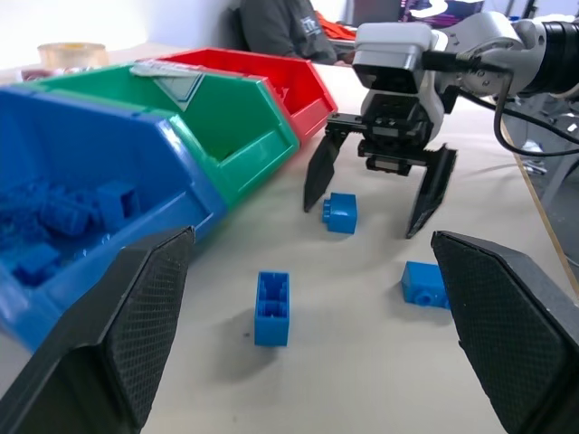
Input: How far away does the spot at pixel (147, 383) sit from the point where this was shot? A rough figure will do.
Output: 7 centimetres.
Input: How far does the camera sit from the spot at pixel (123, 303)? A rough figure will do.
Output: 6 centimetres.
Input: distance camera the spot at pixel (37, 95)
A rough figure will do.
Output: 23 centimetres.
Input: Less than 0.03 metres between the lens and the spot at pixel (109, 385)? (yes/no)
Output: No.
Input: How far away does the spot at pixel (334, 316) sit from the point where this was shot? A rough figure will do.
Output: 19 centimetres.
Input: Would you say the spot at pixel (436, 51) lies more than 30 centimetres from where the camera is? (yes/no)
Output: No.
